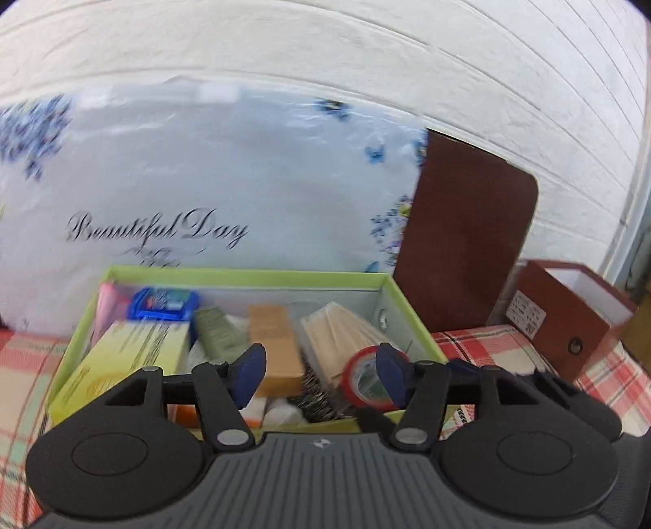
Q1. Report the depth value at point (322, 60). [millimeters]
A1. Point (322, 60) sits about 212 millimeters away.

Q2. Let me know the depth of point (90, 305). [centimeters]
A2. 18.6 centimeters from the camera.

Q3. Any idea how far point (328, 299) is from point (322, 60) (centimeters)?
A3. ~22.9 centimeters

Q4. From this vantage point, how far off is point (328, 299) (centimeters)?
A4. It's about 30.4 centimeters away.

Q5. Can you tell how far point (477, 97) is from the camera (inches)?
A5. I'd estimate 10.2 inches.

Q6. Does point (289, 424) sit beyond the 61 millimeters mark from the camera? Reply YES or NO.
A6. YES

